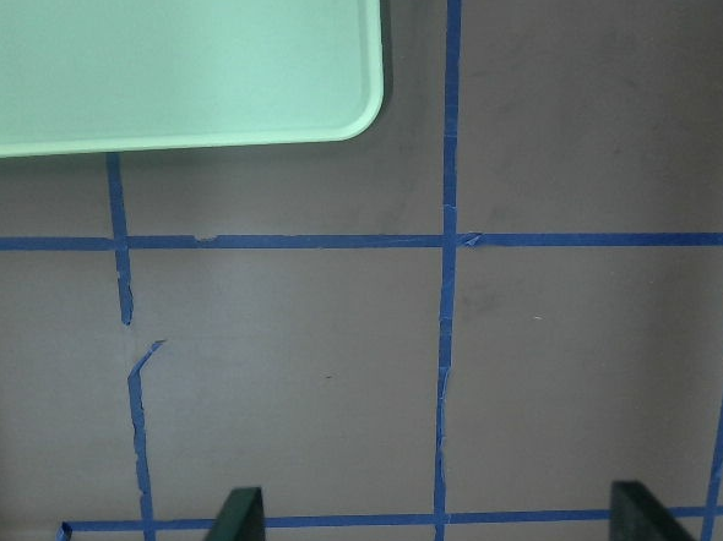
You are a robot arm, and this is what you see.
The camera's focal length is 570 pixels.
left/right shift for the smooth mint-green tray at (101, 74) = left: 21.3 cm
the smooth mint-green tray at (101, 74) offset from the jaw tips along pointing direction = 24.6 cm
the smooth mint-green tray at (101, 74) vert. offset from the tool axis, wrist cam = up: 18.3 cm
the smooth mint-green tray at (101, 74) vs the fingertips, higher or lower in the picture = higher
